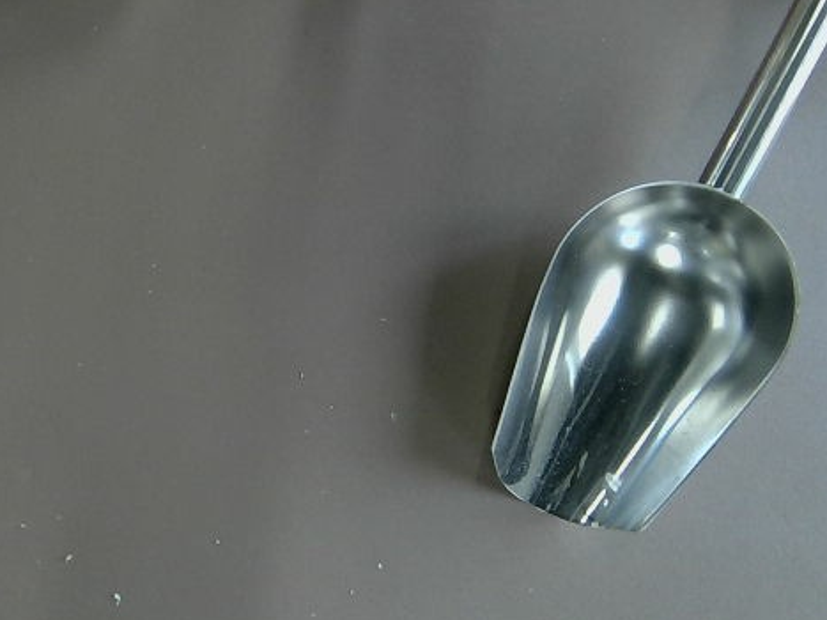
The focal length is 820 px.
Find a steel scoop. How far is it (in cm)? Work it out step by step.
Position in the image: (664, 310)
Edges: (602, 203), (795, 299)
Apparent span = sqrt((795 - 602)**2 + (299 - 203)**2) = 216 px
Physical span ~ 8.3 cm
Depth = focal length * physical span / apparent span = 820 * 8.3 / 216 = 31.5 cm
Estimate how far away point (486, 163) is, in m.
0.373
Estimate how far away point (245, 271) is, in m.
0.368
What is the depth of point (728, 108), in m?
0.375
